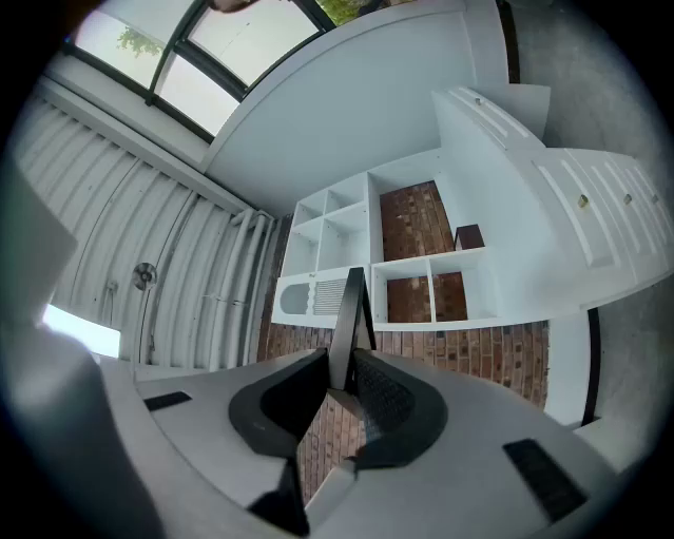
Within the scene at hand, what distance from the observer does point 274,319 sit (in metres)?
0.939

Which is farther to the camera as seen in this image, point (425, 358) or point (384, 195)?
point (384, 195)

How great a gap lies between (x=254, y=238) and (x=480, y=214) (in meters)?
1.774

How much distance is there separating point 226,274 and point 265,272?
437mm

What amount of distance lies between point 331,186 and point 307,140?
414 millimetres

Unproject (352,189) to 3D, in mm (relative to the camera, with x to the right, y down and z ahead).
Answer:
(116, -594, 1102)

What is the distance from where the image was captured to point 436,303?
782 millimetres

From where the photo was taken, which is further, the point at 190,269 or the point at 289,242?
the point at 190,269

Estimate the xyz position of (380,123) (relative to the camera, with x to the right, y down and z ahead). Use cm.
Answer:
(29.0, -98.8, 83.5)

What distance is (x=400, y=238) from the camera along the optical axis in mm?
1021

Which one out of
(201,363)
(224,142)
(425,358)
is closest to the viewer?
(425,358)

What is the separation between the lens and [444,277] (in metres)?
0.797

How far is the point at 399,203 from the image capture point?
1.116 m

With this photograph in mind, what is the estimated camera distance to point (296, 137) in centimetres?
98.8

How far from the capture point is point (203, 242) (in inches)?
55.44

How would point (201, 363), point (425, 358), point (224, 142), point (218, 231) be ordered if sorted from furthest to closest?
point (218, 231) → point (201, 363) → point (224, 142) → point (425, 358)

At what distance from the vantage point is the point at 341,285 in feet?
2.526

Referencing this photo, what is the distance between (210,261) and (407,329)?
1882 mm

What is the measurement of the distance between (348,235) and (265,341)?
1.222 meters

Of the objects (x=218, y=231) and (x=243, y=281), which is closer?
(x=243, y=281)

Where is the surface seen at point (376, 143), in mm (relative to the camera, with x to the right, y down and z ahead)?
(286, -929, 980)

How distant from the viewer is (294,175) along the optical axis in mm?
1319

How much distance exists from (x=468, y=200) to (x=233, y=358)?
1951mm
